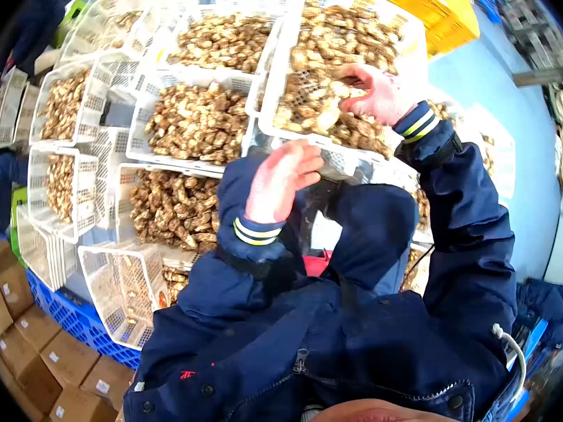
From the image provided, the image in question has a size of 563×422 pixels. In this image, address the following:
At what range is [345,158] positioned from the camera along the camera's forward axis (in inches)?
29.15

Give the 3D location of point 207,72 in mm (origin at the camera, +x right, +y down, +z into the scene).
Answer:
(-268, -499, 632)

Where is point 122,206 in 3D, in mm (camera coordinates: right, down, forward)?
(-654, -17, 716)

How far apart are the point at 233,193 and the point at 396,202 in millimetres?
325

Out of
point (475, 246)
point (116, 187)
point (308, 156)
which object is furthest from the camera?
point (116, 187)

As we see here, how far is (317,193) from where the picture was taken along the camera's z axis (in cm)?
90.5

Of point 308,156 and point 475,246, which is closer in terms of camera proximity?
point 475,246

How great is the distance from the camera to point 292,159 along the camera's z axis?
11.12 inches

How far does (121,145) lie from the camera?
655 millimetres

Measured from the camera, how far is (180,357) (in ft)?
0.665

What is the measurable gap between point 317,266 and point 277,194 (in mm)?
521

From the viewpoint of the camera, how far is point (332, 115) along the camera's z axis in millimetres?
297

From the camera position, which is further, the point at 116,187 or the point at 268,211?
the point at 116,187

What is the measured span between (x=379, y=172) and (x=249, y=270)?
80.1cm

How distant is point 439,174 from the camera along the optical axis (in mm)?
229

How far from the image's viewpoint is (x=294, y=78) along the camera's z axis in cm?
46.1

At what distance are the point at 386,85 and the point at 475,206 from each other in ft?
0.641

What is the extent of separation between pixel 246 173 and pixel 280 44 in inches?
15.29

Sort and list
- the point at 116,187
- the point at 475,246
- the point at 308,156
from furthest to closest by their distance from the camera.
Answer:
the point at 116,187 > the point at 308,156 > the point at 475,246

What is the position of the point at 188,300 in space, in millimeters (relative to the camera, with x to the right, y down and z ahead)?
(-142, 136, 288)

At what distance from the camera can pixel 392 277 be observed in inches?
16.56

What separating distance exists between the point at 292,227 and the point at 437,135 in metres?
0.317

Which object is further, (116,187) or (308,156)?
(116,187)
